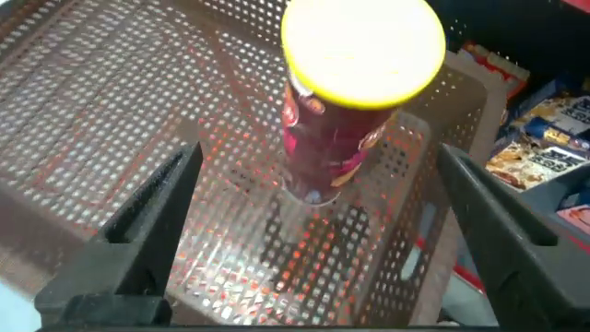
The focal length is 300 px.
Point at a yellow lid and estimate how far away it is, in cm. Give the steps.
Pixel: (363, 45)
Edge pixels: (285, 54), (443, 54)
Apparent size = 443 - 285 = 158 px
Physical size: about 6.4 cm
Distance = focal length * physical size / apparent size = 300 * 6.4 / 158 = 12.2 cm
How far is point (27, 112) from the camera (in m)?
0.315
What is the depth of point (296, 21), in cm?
12.0
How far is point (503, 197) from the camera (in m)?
0.087
